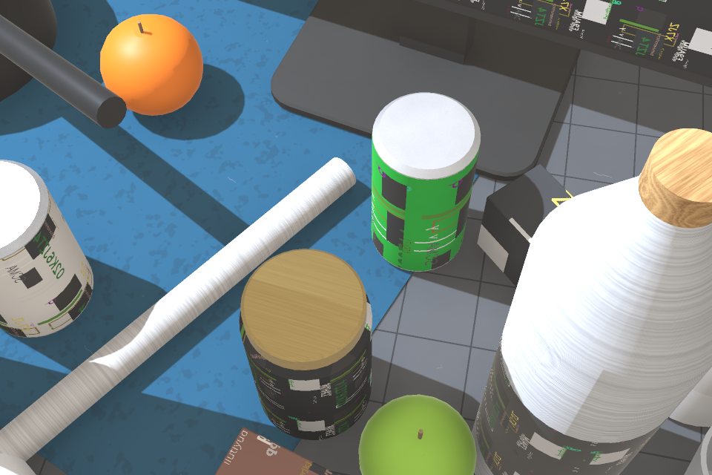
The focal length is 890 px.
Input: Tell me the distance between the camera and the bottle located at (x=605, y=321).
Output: 330 millimetres.
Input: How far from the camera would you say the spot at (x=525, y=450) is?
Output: 448 millimetres.
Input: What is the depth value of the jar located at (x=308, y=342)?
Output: 460 millimetres.
